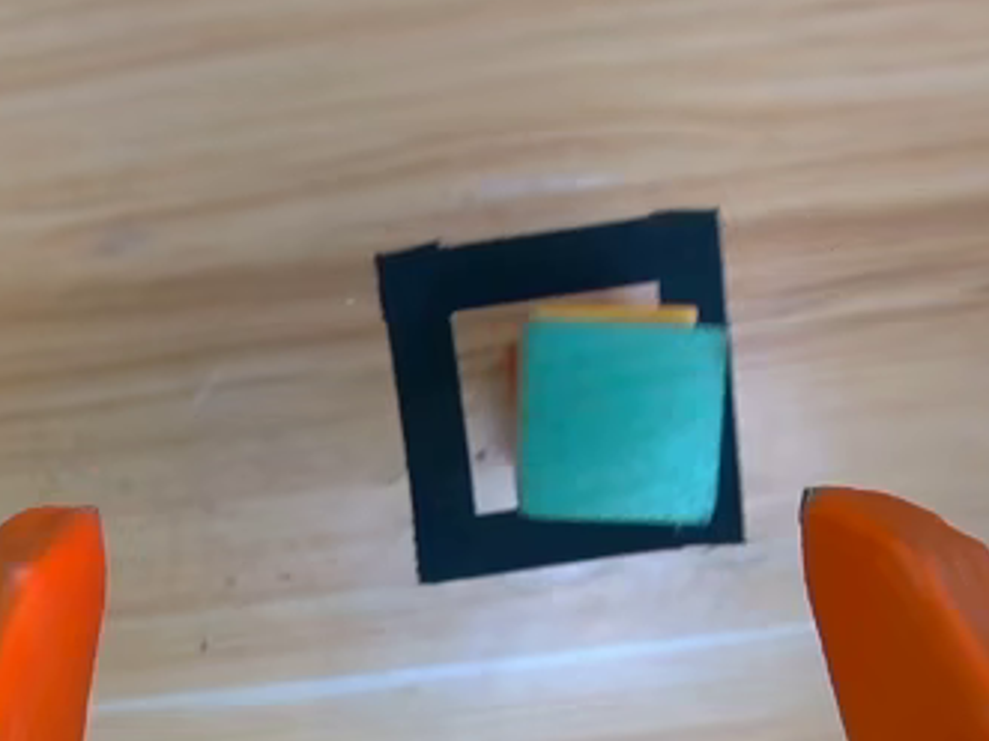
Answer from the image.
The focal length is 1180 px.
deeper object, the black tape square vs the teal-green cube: The black tape square
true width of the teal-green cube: 47 millimetres
